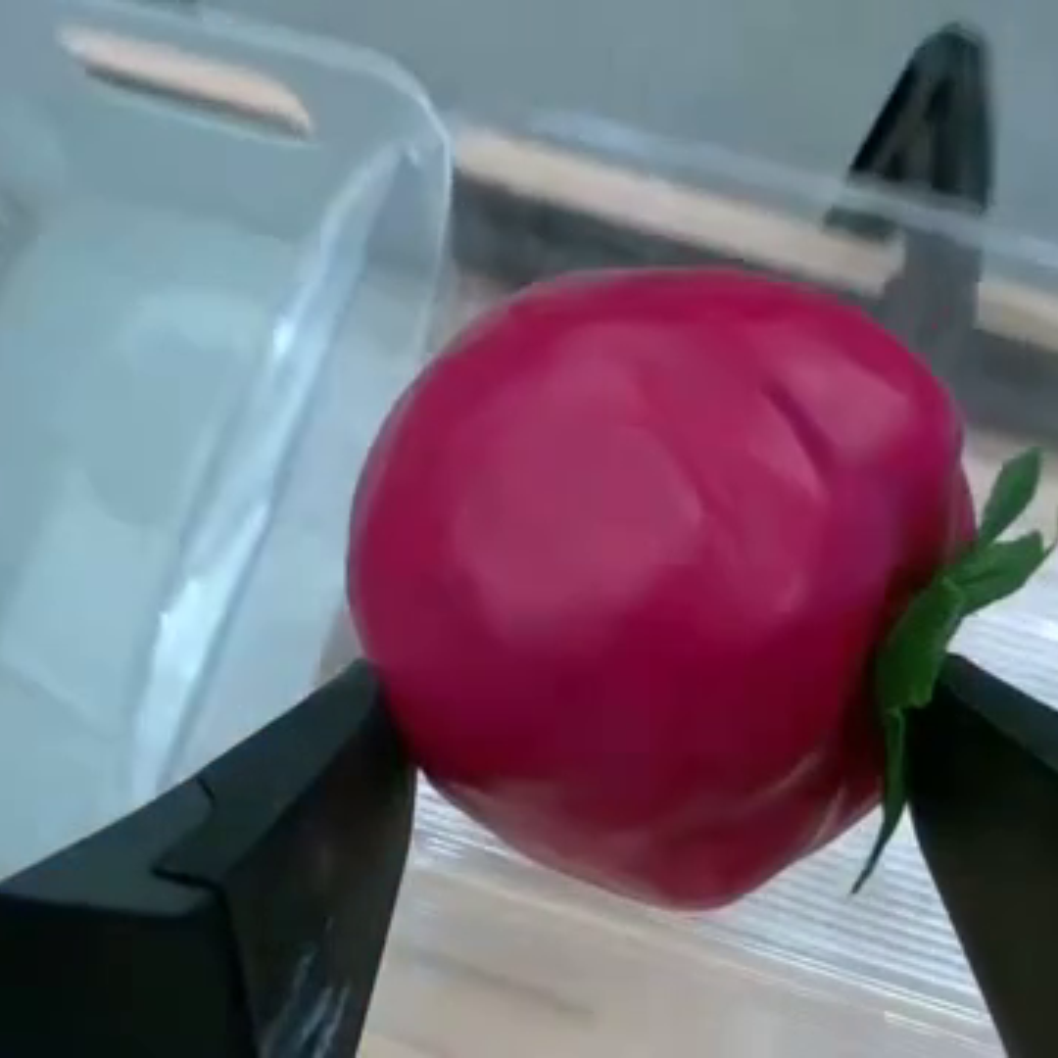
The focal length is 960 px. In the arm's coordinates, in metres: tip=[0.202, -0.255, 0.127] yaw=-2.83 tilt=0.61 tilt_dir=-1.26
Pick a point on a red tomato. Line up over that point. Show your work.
Red tomato: pixel (662, 509)
Spot straight below the gripper: (659, 696)
Error right in the image ≈ -0.002 m
Error up in the image ≈ 0.012 m
Image right, in the arm's axes = (cos(yaw), sin(yaw)) = (cos(-2.83), sin(-2.83)) = (-0.952, -0.307)
Image up, in the arm's axes = (-sin(yaw), cos(yaw)) = (0.307, -0.952)
Move = error right · image right + error up · image up = -0.002 · (-0.952, -0.307) + 0.012 · (0.307, -0.952) = (0.006, -0.011) m
New position = tip + move = (0.202, -0.255) + (0.006, -0.011) = (0.208, -0.266) m
Length of the move = √(0.006² + (-0.011)²) = 0.013 m
Lined up before the move (within 0.02 m)? 0.013 < 0.02, so yes
